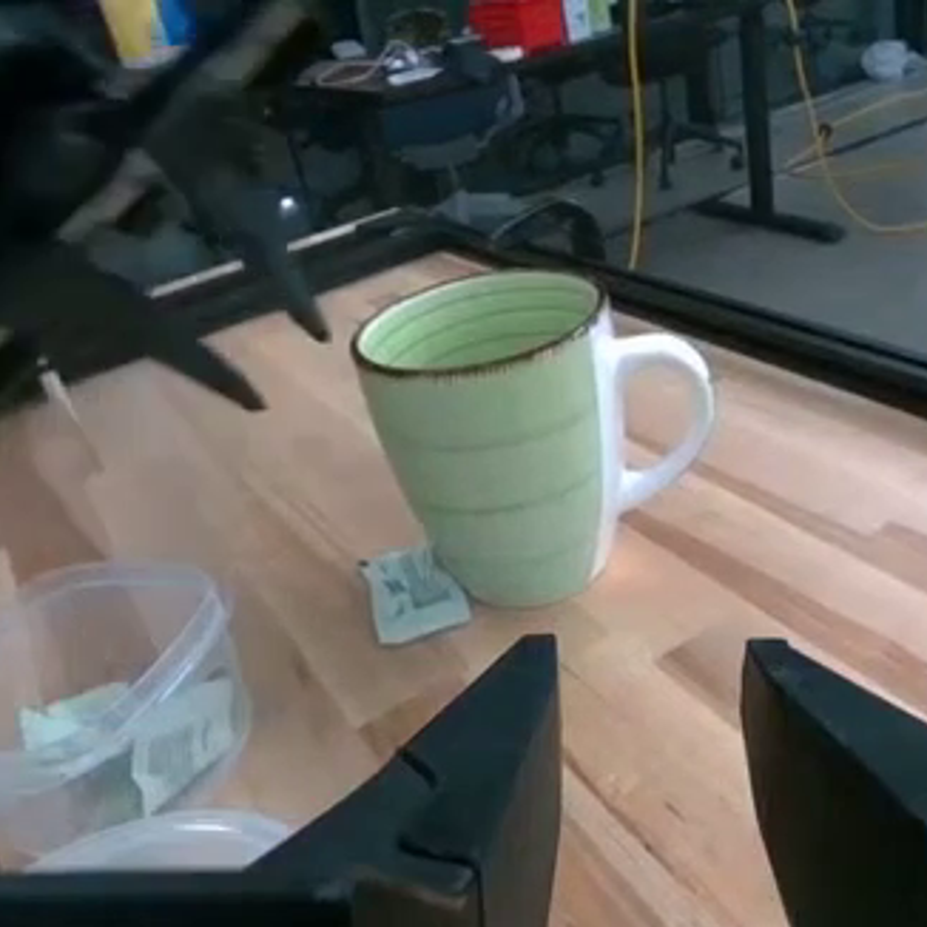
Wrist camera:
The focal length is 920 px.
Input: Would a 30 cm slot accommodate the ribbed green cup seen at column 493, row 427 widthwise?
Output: yes
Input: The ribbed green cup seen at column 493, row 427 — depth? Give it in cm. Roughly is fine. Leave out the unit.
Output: 29
